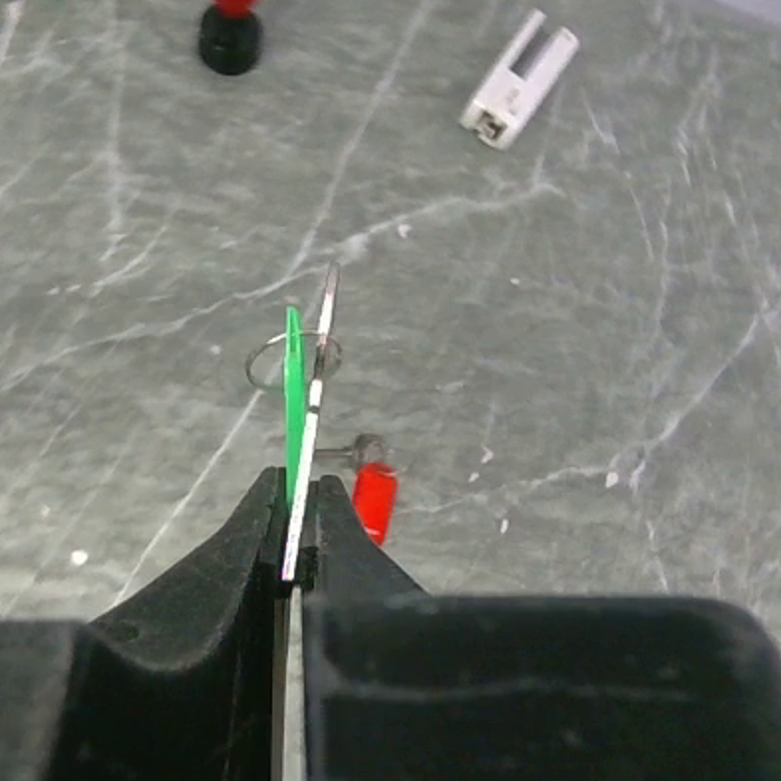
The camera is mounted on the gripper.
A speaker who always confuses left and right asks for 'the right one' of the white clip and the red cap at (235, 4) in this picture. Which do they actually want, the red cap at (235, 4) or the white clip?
the red cap
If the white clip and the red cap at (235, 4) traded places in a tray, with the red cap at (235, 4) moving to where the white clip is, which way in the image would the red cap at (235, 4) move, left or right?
right
